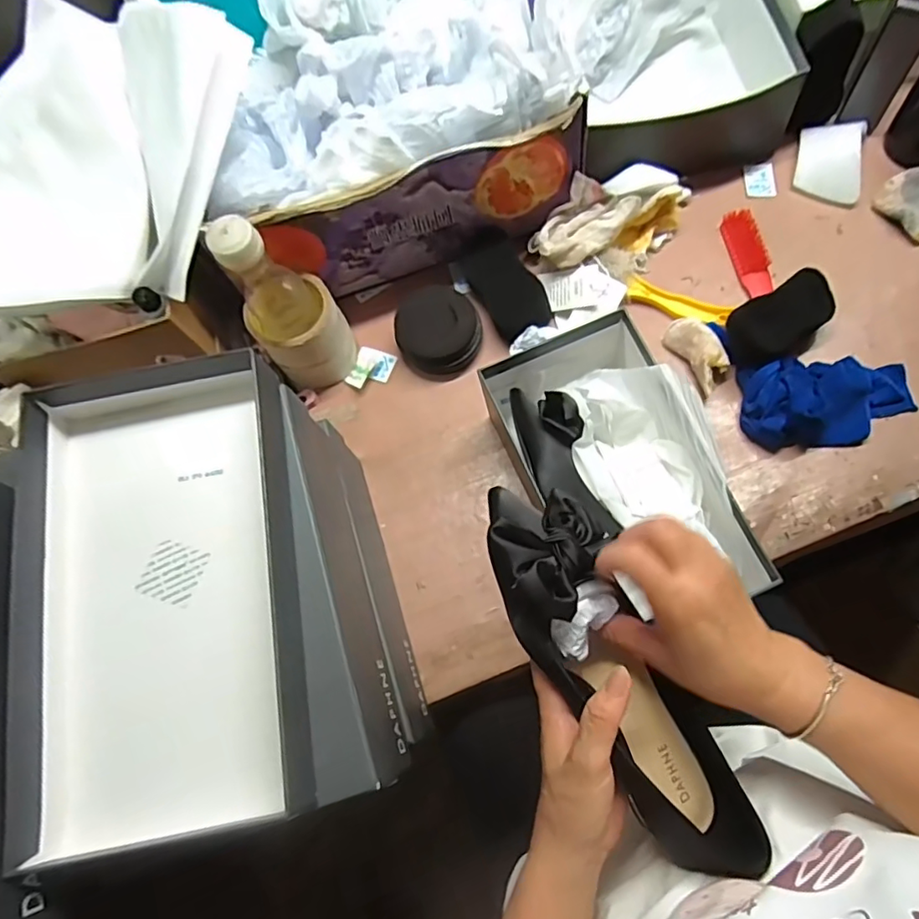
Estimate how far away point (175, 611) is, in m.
0.350
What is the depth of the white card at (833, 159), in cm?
65.5
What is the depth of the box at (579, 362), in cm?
53.7
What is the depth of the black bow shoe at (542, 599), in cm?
34.5
